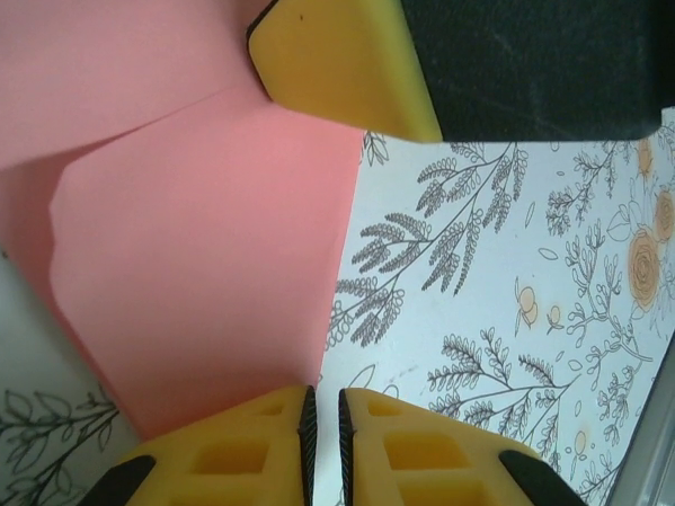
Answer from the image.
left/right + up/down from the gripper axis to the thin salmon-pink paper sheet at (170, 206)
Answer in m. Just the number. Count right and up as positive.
(-0.029, 0.043)
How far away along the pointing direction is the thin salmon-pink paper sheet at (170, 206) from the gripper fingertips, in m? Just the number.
0.007
